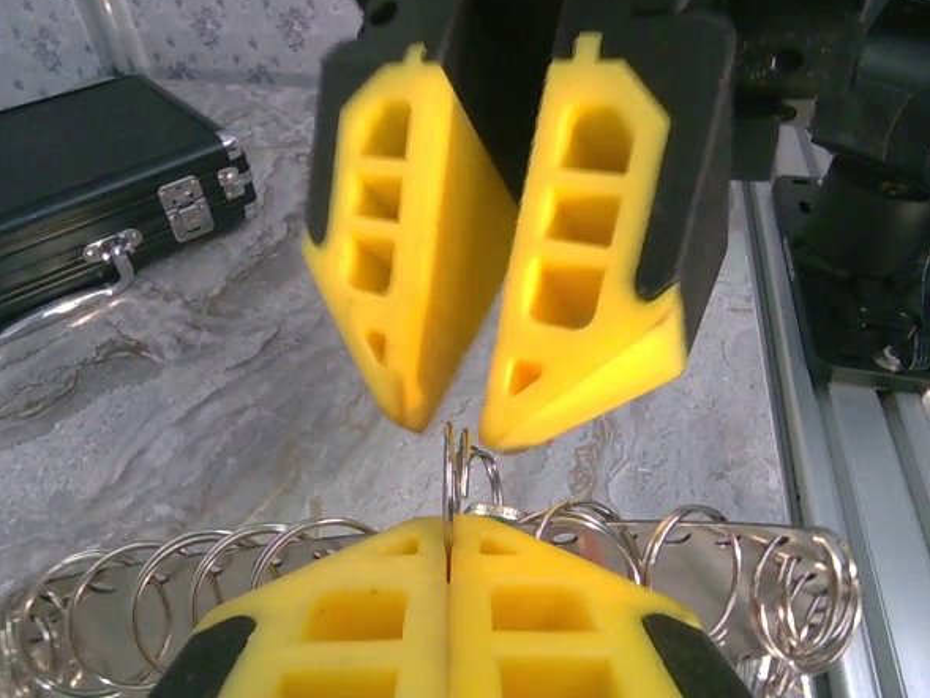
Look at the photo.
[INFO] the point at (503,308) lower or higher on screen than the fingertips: higher
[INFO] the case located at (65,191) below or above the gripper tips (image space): above
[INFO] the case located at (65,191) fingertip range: 37 centimeters
